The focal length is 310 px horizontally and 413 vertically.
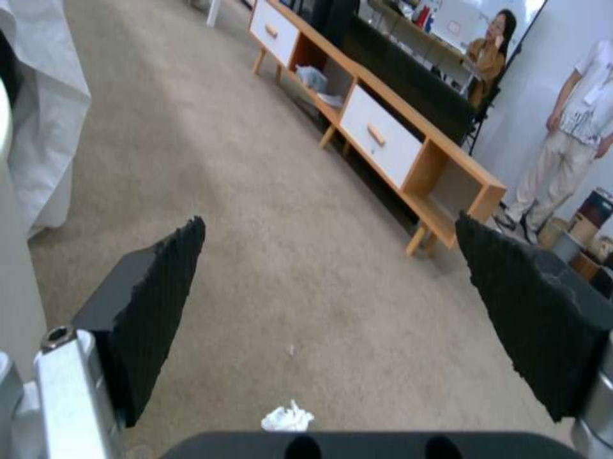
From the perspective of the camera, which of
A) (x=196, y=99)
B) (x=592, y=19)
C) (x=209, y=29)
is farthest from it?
(x=592, y=19)

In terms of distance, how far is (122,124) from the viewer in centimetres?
101.1

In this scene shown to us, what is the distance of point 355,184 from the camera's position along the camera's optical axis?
1.698 m

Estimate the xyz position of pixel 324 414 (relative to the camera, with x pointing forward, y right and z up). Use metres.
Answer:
(0.671, 0.038, -0.299)

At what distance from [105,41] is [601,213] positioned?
3824mm

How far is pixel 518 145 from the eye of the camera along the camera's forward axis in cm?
351.0

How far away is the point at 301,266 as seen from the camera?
0.976 metres

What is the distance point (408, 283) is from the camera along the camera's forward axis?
125.5 cm

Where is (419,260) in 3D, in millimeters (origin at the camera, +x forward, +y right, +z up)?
(1448, 528, -103)

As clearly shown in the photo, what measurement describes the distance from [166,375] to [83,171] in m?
0.502

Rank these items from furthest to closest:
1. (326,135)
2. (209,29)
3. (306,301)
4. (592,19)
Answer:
(592,19) > (209,29) > (326,135) > (306,301)

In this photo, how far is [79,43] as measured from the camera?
1.231 metres

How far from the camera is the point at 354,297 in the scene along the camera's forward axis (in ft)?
3.306

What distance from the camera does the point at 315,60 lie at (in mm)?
1998

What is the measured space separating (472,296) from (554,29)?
3.192 metres

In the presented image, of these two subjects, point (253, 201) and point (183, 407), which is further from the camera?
point (253, 201)

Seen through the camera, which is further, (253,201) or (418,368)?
(253,201)

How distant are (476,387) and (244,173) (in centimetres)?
98.5

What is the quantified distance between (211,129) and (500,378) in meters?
1.328

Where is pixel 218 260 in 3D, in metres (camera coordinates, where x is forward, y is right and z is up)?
(0.818, -0.235, -0.058)

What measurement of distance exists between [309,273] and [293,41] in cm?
133.3

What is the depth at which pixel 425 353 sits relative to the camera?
0.993m

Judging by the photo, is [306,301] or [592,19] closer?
[306,301]
